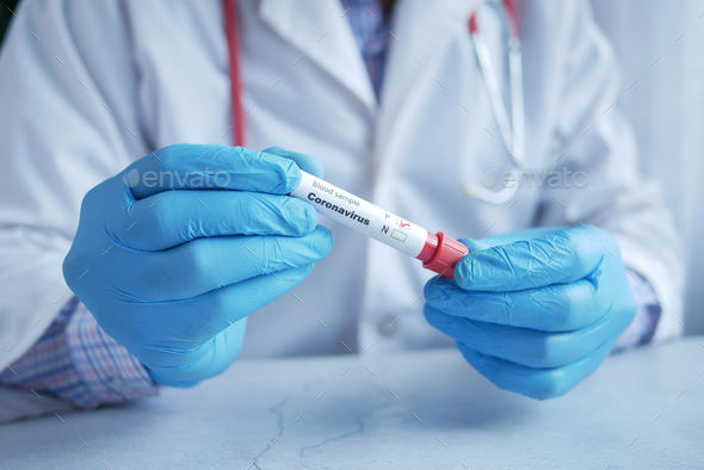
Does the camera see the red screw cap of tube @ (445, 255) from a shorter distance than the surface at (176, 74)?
yep
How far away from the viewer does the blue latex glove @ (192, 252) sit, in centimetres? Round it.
Close to 24 centimetres.
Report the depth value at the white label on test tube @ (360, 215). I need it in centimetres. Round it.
It's 26 centimetres away.
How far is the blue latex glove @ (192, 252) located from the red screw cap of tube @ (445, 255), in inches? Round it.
Roughly 4 inches in a straight line.
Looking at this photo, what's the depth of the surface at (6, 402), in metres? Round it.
Around 0.30 metres.
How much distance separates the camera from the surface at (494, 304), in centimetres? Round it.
The surface at (494, 304) sits about 27 centimetres away.
